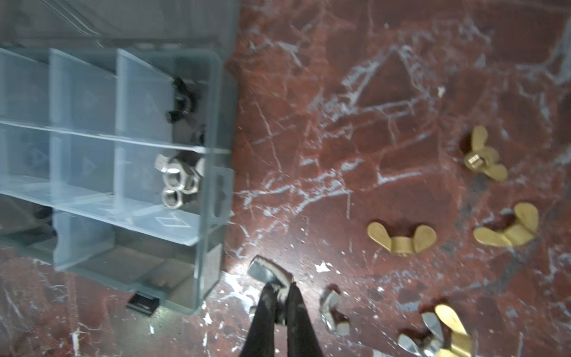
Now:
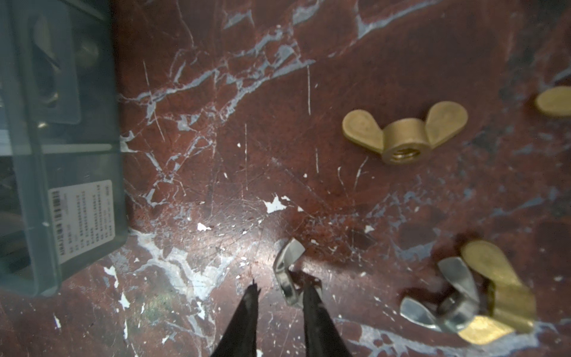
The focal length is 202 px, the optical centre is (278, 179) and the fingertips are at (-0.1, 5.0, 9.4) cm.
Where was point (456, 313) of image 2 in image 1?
[430, 346]
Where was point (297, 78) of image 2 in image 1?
[342, 198]
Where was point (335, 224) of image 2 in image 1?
[359, 284]
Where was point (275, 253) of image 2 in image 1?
[320, 297]
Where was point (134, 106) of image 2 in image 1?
[236, 197]
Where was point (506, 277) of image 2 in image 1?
[458, 328]
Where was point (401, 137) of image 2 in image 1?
[400, 248]
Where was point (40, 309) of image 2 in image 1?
[139, 318]
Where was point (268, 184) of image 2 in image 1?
[319, 254]
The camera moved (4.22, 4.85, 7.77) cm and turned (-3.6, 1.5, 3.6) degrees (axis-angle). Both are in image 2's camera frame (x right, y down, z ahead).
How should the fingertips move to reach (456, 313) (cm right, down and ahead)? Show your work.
Same point in image 1: (430, 346)
Lens distortion: small
Without the rotation = (430, 346) rotated by (3.6, -1.5, -3.6) degrees = (424, 314)
Shift in x = 424 − 456 = -32 px
Pixels from centre = 424 − 278 = 146 px
Depth = (focal length × move right − pixels from centre × move ahead) / shift = (202 × 4.22 − 146 × 7.77) / (-32) = (852.44 − 1134.42) / (-32) = -281.98 / (-32) = 8.8 cm
Right of the camera ≈ 7.9 cm
Down from the camera ≈ 5.5 cm
From the fingertips = (right, down, depth) − fingertips = (7.9, 5.5, 8.8) − (-0.1, 5.0, 9.4) = (8.0, 0.5, -0.6) cm
Between the fingers? no
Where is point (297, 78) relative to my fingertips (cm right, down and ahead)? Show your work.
Same point in image 1: (342, 198)
Lens distortion: small
Without the rotation = (342, 198) rotated by (3.6, -1.5, -3.6) degrees = (337, 181)
Shift in y = 181 − 78 = 103 px
Pixels from centre = 181 − 179 = 2 px
Depth = (focal length × move down − pixels from centre × move ahead) / shift = (202 × 4.85 − 2 × 7.77) / 103 = (979.7 − 15.54) / 103 = 964.16 / 103 = 9.4 cm
Right of the camera ≈ 0.9 cm
Down from the camera ≈ -4.4 cm
From the fingertips = (right, down, depth) − fingertips = (0.9, -4.4, 9.4) − (-0.1, 5.0, 9.4) = (1.0, -9.4, 0.0) cm
Between the fingers? no
